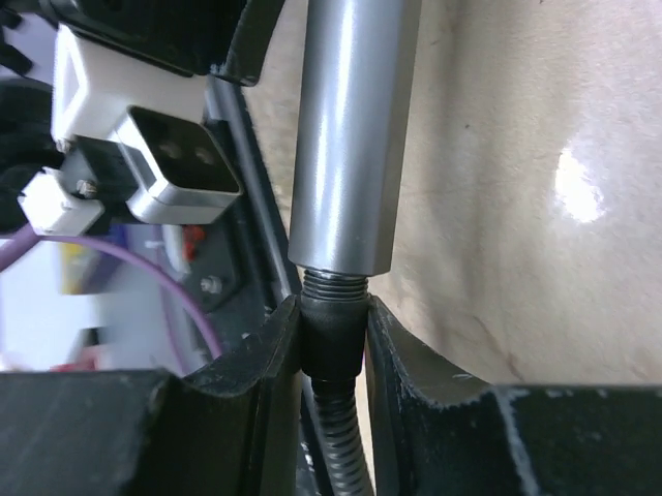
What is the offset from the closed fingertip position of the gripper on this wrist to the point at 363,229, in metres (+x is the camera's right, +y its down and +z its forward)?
(0.008, -0.025, -0.033)

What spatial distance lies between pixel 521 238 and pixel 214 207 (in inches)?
4.74

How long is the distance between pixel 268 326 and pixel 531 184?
0.318 feet

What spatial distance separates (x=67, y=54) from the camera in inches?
5.43

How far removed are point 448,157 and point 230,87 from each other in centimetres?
20.0

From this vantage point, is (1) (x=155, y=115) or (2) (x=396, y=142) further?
(1) (x=155, y=115)

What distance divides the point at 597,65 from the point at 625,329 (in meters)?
0.08

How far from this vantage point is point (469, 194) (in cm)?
15.4

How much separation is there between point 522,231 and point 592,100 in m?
0.04

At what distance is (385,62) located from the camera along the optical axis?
10.9 cm

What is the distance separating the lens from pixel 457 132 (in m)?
0.16

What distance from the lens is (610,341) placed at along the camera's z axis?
0.391 feet

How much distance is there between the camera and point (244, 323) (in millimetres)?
289

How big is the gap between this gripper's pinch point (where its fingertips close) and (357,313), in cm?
2.6

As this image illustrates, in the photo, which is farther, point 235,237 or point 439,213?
point 235,237

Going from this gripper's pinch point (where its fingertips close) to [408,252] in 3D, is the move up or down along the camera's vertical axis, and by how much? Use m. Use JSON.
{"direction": "up", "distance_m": 0.019}

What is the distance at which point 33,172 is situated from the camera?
0.733 feet

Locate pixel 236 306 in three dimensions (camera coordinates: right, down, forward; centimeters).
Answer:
(-7.5, 3.8, 29.5)

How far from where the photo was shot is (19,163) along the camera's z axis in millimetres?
220

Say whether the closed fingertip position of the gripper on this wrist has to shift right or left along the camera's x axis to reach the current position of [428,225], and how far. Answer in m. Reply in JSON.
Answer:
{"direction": "right", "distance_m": 0.039}

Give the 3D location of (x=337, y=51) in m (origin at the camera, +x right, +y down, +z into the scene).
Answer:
(0.000, -0.055, 0.108)

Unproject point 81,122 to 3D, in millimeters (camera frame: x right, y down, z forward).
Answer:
(-94, -48, 147)

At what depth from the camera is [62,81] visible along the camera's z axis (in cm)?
14.2

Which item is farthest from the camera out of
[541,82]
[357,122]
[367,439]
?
[367,439]

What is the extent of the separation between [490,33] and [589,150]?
0.187 feet

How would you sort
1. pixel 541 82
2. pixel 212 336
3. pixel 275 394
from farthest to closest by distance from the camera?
pixel 212 336
pixel 541 82
pixel 275 394
